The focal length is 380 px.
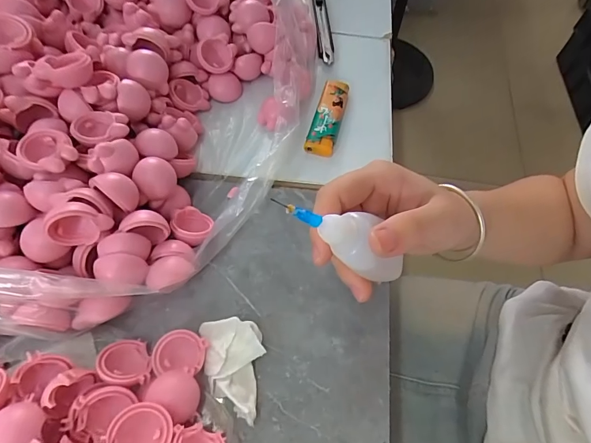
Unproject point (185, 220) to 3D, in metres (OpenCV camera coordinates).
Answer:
(-0.076, -0.001, 0.273)

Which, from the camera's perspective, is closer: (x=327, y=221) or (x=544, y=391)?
(x=327, y=221)

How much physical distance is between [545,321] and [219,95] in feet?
1.270

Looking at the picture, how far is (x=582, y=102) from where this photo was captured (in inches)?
52.13

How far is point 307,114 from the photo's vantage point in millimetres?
326

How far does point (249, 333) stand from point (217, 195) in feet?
0.367

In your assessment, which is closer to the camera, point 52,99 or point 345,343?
point 345,343

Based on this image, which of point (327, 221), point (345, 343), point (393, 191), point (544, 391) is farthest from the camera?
point (544, 391)

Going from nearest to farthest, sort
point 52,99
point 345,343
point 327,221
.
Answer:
point 327,221, point 345,343, point 52,99

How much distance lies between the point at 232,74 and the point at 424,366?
0.353 meters

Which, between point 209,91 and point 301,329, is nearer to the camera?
point 301,329

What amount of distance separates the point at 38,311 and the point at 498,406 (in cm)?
36.9

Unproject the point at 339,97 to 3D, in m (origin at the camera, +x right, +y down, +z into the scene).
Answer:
(0.040, -0.109, 0.336)

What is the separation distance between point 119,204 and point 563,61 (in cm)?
182.3

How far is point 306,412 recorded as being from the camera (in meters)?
0.232

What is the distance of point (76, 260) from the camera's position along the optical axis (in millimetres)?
242

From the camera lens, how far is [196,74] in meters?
0.333

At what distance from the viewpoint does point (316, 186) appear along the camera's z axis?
1.016ft

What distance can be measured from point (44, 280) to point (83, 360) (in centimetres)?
5.7

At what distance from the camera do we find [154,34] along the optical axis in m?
0.303

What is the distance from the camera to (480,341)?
1.355ft

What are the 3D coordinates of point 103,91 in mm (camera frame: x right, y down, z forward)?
(-130, -89, 270)

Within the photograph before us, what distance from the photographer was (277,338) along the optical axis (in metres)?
0.252
